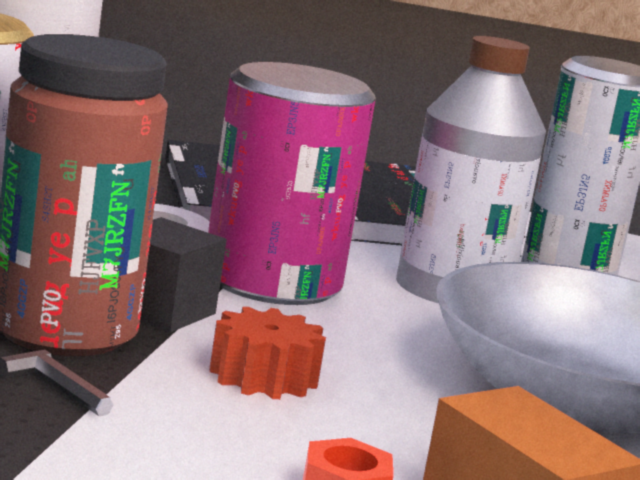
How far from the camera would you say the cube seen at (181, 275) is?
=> Roughly 690 mm.
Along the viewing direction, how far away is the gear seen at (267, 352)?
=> Roughly 641 mm.
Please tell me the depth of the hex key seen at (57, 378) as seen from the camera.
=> Roughly 616 mm.
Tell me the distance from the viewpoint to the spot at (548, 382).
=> Roughly 626 mm.
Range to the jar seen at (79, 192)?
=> Roughly 625 mm.
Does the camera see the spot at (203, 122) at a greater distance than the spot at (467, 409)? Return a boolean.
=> True
